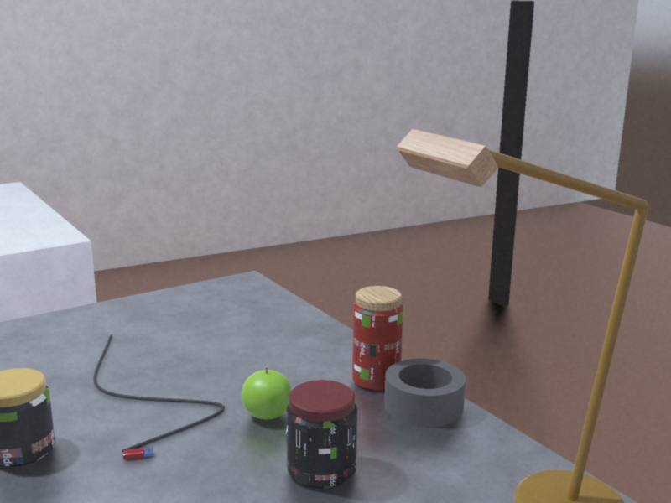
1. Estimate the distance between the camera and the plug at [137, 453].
Approximately 1.003 m
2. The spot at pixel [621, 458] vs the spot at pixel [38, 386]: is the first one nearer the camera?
No
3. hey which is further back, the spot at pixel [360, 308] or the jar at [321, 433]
The spot at pixel [360, 308]
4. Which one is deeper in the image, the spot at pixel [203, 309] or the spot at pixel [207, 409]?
The spot at pixel [203, 309]
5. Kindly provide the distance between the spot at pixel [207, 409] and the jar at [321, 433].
Approximately 0.264 m
